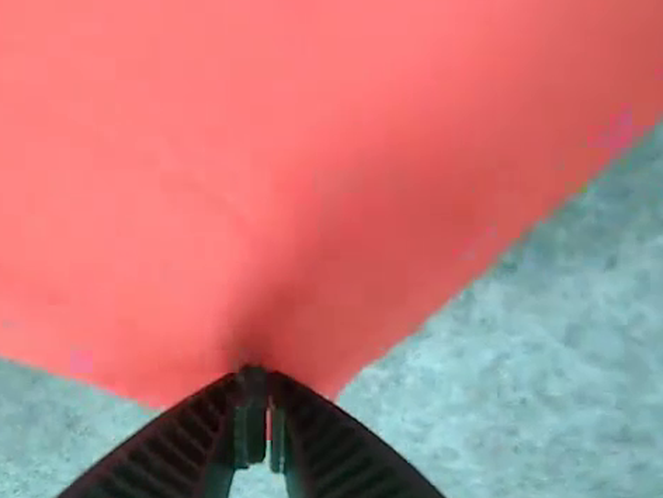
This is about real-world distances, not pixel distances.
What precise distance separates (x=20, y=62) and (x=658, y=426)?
176 millimetres

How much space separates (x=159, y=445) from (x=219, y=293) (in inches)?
1.88

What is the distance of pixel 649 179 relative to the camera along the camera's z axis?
0.125 m

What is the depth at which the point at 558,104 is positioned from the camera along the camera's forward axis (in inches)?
4.54

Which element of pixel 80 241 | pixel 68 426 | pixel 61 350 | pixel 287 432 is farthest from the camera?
pixel 68 426

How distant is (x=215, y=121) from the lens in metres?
0.121

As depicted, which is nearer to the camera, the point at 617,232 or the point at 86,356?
the point at 617,232

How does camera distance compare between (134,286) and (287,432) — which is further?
(134,286)

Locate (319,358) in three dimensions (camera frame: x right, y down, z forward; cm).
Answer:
(-0.3, 2.6, 15.2)

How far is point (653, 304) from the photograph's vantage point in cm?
14.5

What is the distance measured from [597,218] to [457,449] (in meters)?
0.083

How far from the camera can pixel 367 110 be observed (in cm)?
11.8

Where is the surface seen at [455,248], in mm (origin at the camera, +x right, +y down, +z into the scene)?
(26, 0, 136)

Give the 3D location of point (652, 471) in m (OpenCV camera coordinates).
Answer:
(0.094, 0.065, 0.186)

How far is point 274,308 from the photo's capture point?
14.3 cm

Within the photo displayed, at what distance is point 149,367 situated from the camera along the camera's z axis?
0.533 ft

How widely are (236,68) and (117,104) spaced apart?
24mm

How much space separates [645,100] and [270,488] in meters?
0.151

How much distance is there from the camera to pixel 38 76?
0.116m

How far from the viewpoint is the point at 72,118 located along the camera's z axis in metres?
0.121

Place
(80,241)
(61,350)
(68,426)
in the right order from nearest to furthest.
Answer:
1. (80,241)
2. (61,350)
3. (68,426)

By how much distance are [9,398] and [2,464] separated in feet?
0.118

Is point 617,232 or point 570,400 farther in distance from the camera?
point 570,400
